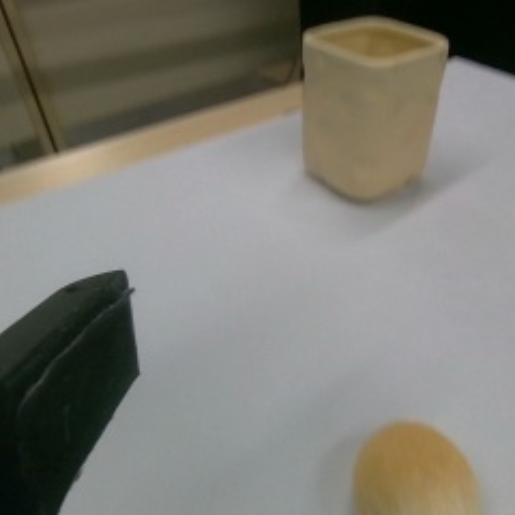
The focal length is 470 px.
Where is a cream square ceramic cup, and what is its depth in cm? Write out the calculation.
Position in the image: (348, 144)
Opposite edges: (303, 109), (434, 109)
Size in pixels = 434 - 303 = 131 px
True size ≈ 9.5 cm
Distance from the camera = focal length * true size / size in pixels = 470 * 9.5 / 131 = 34.1 cm
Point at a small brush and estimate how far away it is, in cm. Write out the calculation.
Position in the image: (415, 479)
Opposite edges: (355, 468), (468, 468)
Size in pixels = 468 - 355 = 113 px
True size ≈ 4.3 cm
Distance from the camera = focal length * true size / size in pixels = 470 * 4.3 / 113 = 17.9 cm
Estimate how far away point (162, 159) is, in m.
0.41
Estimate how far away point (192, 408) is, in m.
0.23
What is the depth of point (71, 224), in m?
0.34
